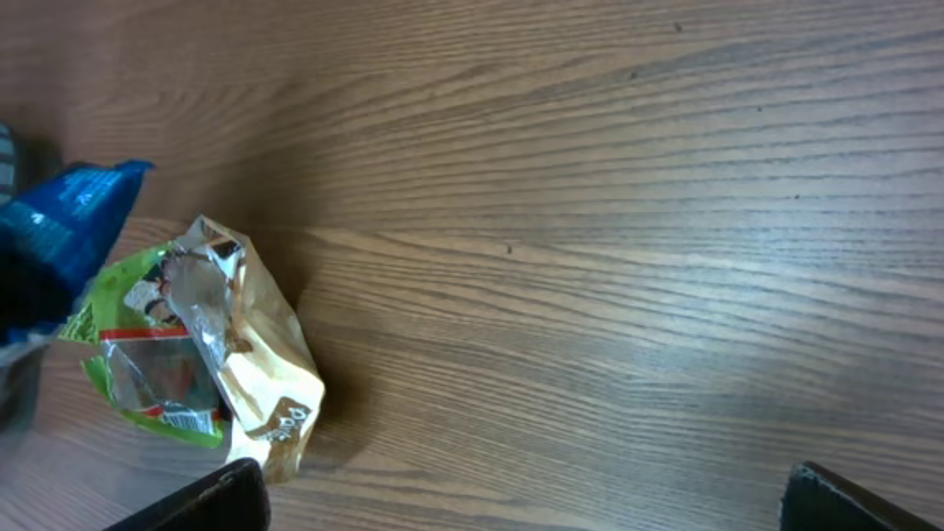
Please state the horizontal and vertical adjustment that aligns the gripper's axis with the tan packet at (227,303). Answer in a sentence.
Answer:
Go 20.5cm to the left and 8.8cm down.
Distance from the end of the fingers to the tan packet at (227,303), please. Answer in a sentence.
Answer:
Distance is 34.1cm.
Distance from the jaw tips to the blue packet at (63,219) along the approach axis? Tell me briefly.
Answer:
About 21.0cm along the axis.
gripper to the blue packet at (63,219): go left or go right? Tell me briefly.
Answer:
Going by the photo, left.
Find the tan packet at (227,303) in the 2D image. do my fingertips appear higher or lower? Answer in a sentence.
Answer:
In the 2D image, the fingertips appear lower than the tan packet at (227,303).
